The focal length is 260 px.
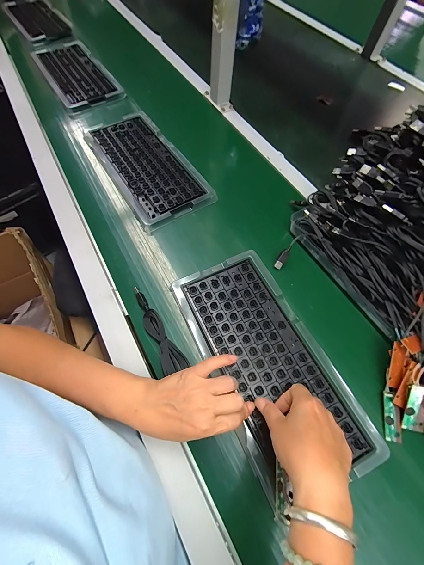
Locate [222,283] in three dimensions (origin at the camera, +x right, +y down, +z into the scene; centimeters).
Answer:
(1.5, 0.0, 42.1)

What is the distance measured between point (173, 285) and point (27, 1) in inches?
57.16

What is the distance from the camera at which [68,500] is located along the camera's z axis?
7.66 inches

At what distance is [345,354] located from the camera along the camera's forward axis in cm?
44.2

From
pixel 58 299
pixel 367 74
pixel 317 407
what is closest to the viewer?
pixel 317 407

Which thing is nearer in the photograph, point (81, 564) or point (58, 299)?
point (81, 564)

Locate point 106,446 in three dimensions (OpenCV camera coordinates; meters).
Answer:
(-0.110, 0.170, 0.269)

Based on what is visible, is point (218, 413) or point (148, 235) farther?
point (148, 235)

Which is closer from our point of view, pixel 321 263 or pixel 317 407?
pixel 317 407

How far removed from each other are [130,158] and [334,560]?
0.648 meters

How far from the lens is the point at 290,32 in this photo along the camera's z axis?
0.724m

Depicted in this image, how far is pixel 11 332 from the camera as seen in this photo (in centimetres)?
31.3

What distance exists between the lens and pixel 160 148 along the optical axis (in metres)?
0.576

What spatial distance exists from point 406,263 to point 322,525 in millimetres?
342

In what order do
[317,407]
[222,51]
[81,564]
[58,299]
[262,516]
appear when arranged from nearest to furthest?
1. [81,564]
2. [317,407]
3. [262,516]
4. [222,51]
5. [58,299]

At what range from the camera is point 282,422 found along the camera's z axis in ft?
0.923

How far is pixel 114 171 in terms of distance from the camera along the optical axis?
1.748 feet

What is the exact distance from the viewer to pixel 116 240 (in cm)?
47.2

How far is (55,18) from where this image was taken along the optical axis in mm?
922

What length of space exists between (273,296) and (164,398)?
22.1 cm

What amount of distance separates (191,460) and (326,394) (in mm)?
194

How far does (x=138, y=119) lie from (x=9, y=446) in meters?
0.678

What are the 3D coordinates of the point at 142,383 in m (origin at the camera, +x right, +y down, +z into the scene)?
(-0.085, 0.122, 0.312)
